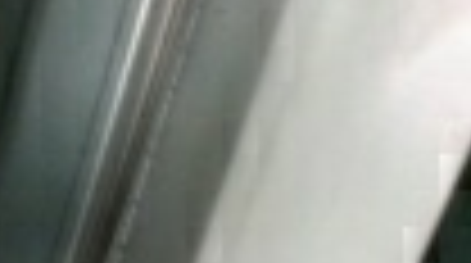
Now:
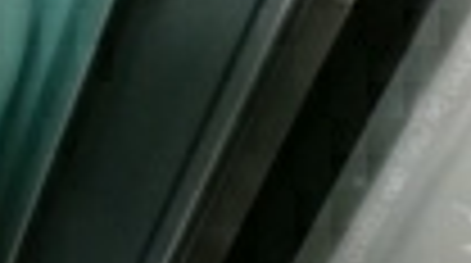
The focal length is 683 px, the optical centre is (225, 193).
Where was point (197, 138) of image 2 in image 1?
[101, 82]
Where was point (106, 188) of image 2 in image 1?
[33, 140]
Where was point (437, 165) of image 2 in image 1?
[313, 82]
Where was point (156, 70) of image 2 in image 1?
[62, 28]
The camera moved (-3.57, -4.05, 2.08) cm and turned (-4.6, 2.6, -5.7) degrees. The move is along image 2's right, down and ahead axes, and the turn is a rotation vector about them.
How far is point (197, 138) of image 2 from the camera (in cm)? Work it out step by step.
Match in image 1: (101, 82)
Lens distortion: small
Corrected for the turn = (101, 82) rotated by (4.6, -2.6, 5.7) degrees = (81, 10)
Parallax in y = 10 - 138 = -128 px
Pixels from centre = 10 - 193 = -183 px
Depth = (focal length * move down - pixels from centre * move ahead) / parallax = (683 * (-4.05) - (-183) * 2.08) / (-128) = (-2766.15 - (-380.64)) / (-128) = -2385.51 / (-128) = 18.6 cm
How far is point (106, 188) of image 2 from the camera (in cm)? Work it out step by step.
Match in image 1: (33, 140)
Lens distortion: small
Corrected for the turn = (33, 140) rotated by (4.6, -2.6, 5.7) degrees = (6, 62)
Parallax in y = 62 - 188 = -126 px
Pixels from centre = 62 - 193 = -131 px
Depth = (focal length * move down - pixels from centre * move ahead) / parallax = (683 * (-4.05) - (-131) * 2.08) / (-126) = (-2766.15 - (-272.48)) / (-126) = -2493.67 / (-126) = 19.8 cm
